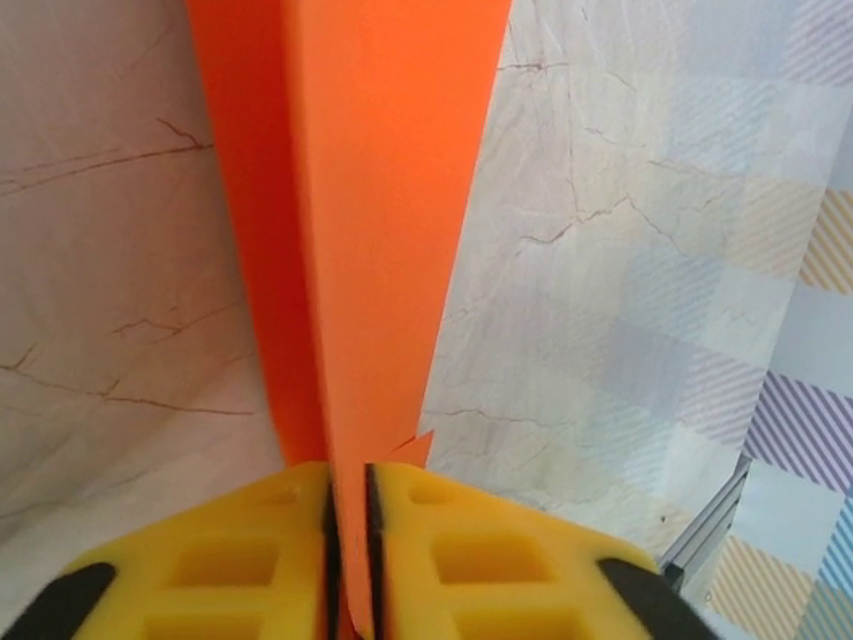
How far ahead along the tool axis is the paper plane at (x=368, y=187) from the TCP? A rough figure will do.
Roughly 4 cm.

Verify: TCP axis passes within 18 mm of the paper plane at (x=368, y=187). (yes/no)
no

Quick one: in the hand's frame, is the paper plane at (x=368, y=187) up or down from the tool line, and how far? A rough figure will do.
Up 3 cm.

